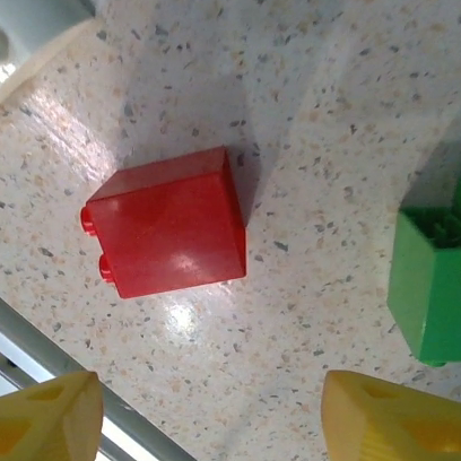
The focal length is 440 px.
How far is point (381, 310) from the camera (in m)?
0.16
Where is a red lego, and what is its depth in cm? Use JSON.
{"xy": [166, 222], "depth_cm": 12.2}
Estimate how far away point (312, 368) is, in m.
0.18
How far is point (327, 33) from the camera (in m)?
0.13
